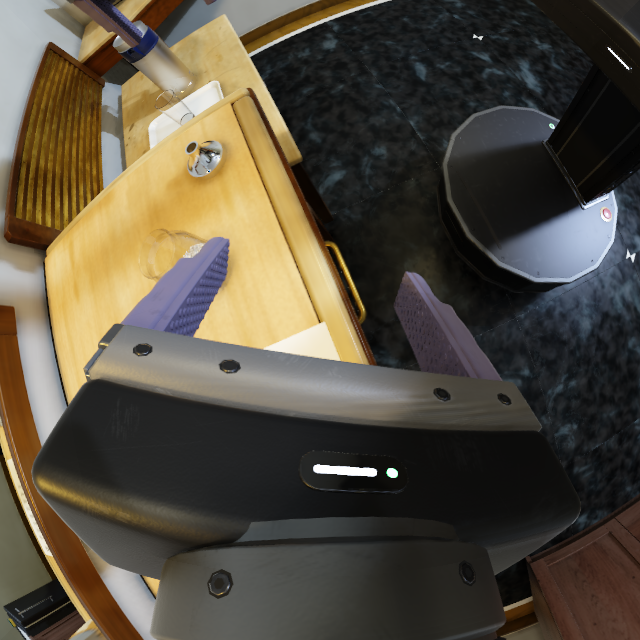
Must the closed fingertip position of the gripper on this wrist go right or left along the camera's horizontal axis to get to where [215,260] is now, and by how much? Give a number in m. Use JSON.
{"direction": "left", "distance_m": 0.047}

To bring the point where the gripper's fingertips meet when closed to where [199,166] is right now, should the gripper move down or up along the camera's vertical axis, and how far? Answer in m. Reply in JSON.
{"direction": "up", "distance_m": 0.177}

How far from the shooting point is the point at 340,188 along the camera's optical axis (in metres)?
1.141

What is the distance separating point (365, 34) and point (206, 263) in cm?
171.7

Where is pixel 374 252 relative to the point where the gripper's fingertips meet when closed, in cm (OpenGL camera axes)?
(19.0, 20.6, -91.5)

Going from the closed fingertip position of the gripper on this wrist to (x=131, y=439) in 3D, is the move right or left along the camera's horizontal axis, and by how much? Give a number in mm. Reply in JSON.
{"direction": "left", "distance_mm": 29}

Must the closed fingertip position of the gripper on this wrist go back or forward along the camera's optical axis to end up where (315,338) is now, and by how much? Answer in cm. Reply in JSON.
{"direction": "forward", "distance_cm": 16.6}

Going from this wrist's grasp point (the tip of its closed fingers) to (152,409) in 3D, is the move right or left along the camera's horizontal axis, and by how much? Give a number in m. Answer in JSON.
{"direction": "left", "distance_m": 0.028}

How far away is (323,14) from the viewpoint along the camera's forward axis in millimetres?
1213

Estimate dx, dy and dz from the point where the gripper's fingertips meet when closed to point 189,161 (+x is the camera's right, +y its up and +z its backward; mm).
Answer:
(-175, 189, -200)

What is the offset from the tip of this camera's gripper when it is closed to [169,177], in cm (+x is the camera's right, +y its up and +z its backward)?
(-22.2, 18.6, -23.5)

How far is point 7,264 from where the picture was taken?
42.1 cm

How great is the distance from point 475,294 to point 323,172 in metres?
0.714

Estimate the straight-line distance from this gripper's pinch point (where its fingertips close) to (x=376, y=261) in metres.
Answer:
0.949

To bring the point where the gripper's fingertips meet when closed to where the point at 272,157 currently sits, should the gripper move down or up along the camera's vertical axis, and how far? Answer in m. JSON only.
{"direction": "up", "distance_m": 0.180}

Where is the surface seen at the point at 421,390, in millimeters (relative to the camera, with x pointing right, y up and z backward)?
(24, -17, -75)

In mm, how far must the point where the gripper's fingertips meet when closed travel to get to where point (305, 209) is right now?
219

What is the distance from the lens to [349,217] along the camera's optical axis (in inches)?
44.37

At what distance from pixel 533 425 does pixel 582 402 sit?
1.227 m

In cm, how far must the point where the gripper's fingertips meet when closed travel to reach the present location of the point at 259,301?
19.7
